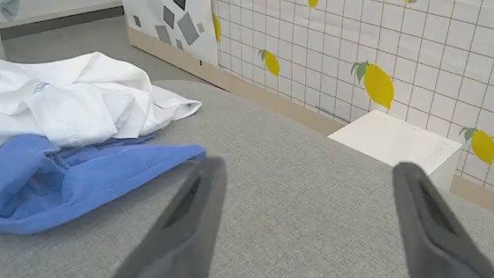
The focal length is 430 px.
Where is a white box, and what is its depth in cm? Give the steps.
Pixel: (376, 135)
Edge pixels: (354, 120), (455, 168)
Size in the image = √((455 - 354)² + (168 - 120)²) = 112 px
Real size ≈ 23.5 cm
Depth = focal length · real size / size in the image = 430 · 23.5 / 112 = 90.2 cm
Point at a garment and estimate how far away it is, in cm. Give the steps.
Pixel: (17, 192)
Edge pixels: (53, 226), (55, 145)
Size in the image = √((55 - 53)² + (226 - 145)²) = 81 px
Real size ≈ 6.1 cm
Depth = focal length · real size / size in the image = 430 · 6.1 / 81 = 32.4 cm
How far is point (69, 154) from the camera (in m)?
0.37
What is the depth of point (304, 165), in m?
0.42
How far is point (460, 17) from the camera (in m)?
0.81
